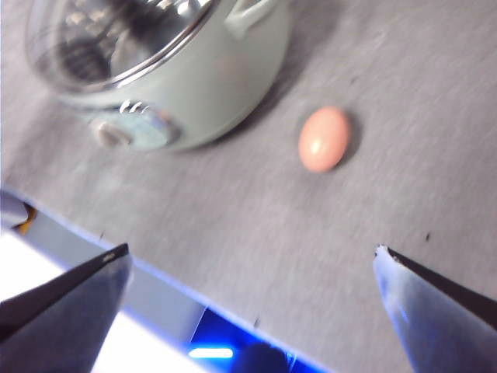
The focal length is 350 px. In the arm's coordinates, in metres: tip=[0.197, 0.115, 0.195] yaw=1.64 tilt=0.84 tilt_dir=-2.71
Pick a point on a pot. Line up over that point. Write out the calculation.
Pot: at (172, 86)
Spot straight below the gripper: (333, 299)
Error right in the picture ≈ -0.101 m
Error up in the picture ≈ 0.157 m
Picture right, in the arm's axes = (cos(yaw), sin(yaw)) = (cos(1.64), sin(1.64)) = (-0.069, 0.998)
Picture up, in the arm's axes = (-sin(yaw), cos(yaw)) = (-0.998, -0.069)
Move = error right × picture right + error up × picture up = -0.101 × (-0.069, 0.998) + 0.157 × (-0.998, -0.069) = (-0.150, -0.112) m
Target = tip + move = (0.197, 0.115) + (-0.150, -0.112) = (0.047, 0.003) m
Length of the move = √((-0.150)² + (-0.112)²) = 0.187 m
Lined up already (within 0.02 m)? 0.187 ≥ 0.02, so no
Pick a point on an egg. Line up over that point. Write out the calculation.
Egg: at (325, 139)
Spot straight below the gripper: (333, 299)
Error right in the picture ≈ 0.010 m (as if seen from straight overhead; perspective puts the point's pixel left of the landing spot)
Error up in the picture ≈ 0.129 m
Picture right, in the arm's axes = (cos(yaw), sin(yaw)) = (cos(1.64), sin(1.64)) = (-0.069, 0.998)
Picture up, in the arm's axes = (-sin(yaw), cos(yaw)) = (-0.998, -0.069)
Move = error right × picture right + error up × picture up = 0.010 × (-0.069, 0.998) + 0.129 × (-0.998, -0.069) = (-0.129, 0.001) m
Target = tip + move = (0.197, 0.115) + (-0.129, 0.001) = (0.068, 0.116) m
Length of the move = √((-0.129)² + 0.001²) = 0.129 m
Lined up already (within 0.02 m)? 0.129 ≥ 0.02, so no
